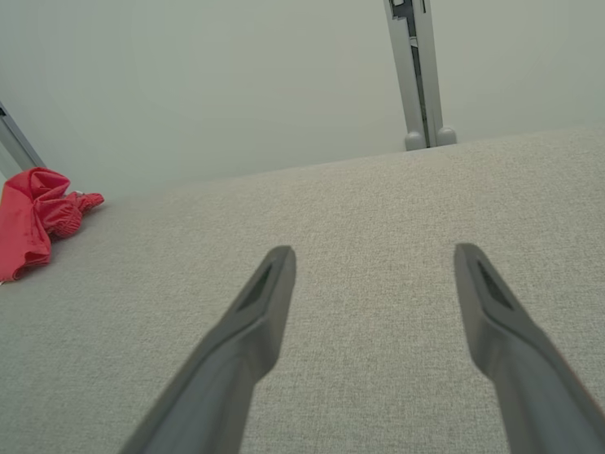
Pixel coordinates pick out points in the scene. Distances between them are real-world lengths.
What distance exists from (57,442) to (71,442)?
13 mm

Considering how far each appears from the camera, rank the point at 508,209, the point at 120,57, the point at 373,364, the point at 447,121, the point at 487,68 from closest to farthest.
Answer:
1. the point at 373,364
2. the point at 508,209
3. the point at 487,68
4. the point at 447,121
5. the point at 120,57

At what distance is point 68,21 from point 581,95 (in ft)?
3.528

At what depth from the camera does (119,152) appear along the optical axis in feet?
3.594

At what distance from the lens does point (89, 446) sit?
30.0cm

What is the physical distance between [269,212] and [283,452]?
0.269 m

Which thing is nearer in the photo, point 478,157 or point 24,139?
point 478,157

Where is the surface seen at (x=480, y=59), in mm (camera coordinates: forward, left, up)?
(736, -344, 326)

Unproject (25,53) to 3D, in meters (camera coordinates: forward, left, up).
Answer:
(0.977, 0.627, 0.396)

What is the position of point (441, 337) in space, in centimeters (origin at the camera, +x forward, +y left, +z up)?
(26.1, -9.4, -7.5)

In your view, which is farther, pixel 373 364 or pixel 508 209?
pixel 508 209

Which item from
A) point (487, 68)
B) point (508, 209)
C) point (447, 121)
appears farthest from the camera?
point (447, 121)

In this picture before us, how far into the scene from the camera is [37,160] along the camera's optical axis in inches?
45.94

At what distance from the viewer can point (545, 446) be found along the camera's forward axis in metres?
0.058

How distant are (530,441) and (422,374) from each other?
0.199 m

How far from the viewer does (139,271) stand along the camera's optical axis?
447 millimetres

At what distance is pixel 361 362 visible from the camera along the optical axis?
268 mm

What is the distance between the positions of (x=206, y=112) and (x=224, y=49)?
0.516ft

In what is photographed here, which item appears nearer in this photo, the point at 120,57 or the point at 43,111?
the point at 120,57

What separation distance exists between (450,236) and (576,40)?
0.606 metres

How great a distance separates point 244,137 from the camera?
3.202 feet

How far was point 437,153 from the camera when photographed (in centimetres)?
49.1

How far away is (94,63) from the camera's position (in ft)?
3.128
